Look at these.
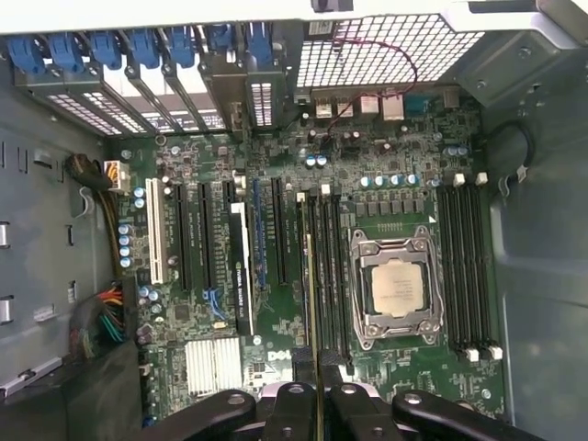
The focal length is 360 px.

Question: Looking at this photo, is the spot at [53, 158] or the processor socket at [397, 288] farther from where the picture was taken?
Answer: The processor socket at [397, 288]

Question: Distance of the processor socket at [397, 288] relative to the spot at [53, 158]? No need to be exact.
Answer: Around 27 cm

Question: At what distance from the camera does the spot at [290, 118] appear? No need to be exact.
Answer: Around 32 cm

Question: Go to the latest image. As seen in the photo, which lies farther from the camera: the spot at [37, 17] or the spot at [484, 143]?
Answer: The spot at [484, 143]

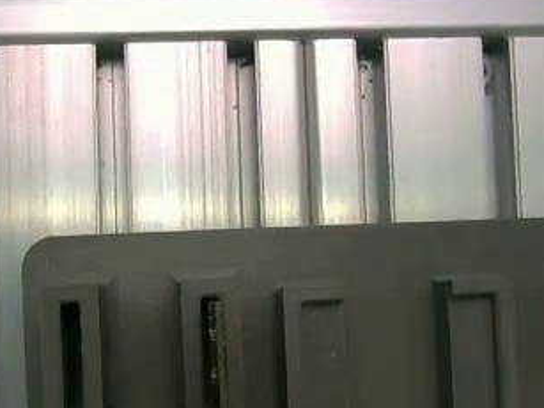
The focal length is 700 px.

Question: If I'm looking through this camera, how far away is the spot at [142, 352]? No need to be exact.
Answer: Around 19 cm

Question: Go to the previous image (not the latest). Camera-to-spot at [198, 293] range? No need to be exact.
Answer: Around 31 cm

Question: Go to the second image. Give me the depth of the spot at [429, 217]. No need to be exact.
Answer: Around 22 cm

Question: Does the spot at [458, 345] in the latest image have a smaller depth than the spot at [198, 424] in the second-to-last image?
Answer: No

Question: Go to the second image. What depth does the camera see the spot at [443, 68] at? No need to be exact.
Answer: Around 23 cm

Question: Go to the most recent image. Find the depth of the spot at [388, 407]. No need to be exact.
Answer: Around 20 cm

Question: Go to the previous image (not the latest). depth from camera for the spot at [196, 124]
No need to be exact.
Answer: Around 29 cm

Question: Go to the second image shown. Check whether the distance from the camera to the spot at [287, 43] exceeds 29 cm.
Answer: No

